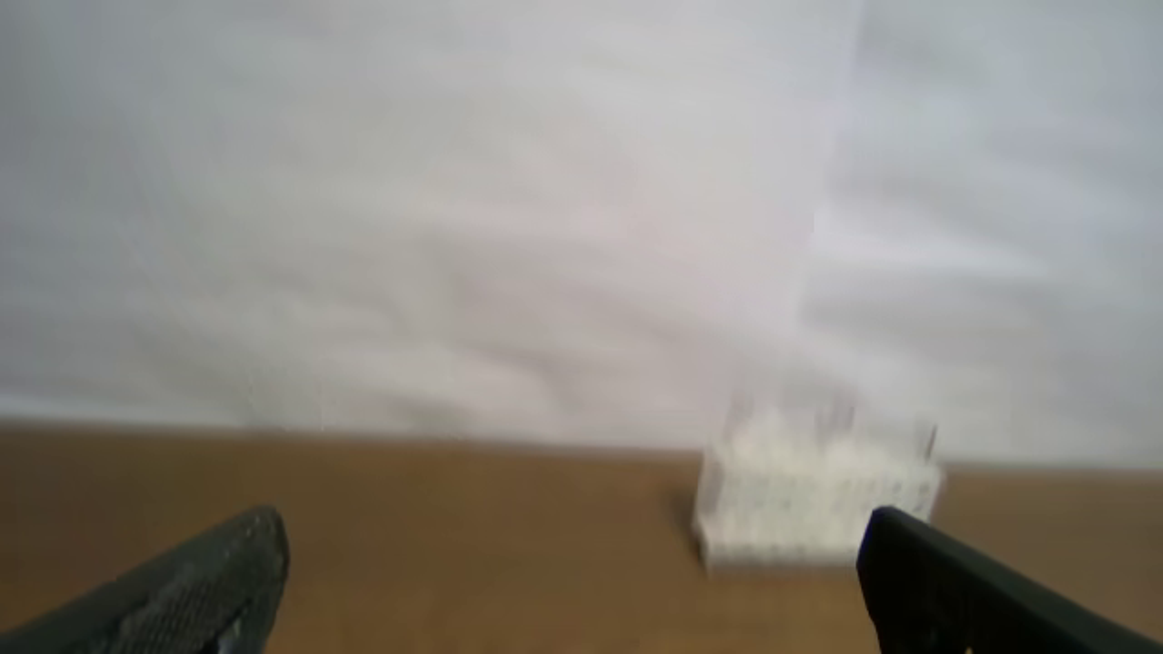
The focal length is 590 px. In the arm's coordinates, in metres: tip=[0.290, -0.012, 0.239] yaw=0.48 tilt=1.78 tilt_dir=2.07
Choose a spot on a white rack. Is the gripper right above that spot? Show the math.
White rack: pixel (818, 509)
Going straight down, the gripper lands: below the image
Error right in the image ≈ 0.203 m
Error up in the image ≈ 0.332 m
Image right, in the arm's axes = (cos(yaw), sin(yaw)) = (cos(0.48), sin(0.48)) = (0.887, 0.462)
Image up, in the arm's axes = (-sin(yaw), cos(yaw)) = (-0.462, 0.887)
Move = error right · image right + error up · image up = 0.203 · (0.887, 0.462) + 0.332 · (-0.462, 0.887) = (0.027, 0.388) m
Target = tip + move = (0.290, -0.012) + (0.027, 0.388) = (0.317, 0.376) m
Distance to move = √(0.027² + 0.388²) = 0.389 m
Lined up (within 0.02 m)? 0.389 ≥ 0.02, so no
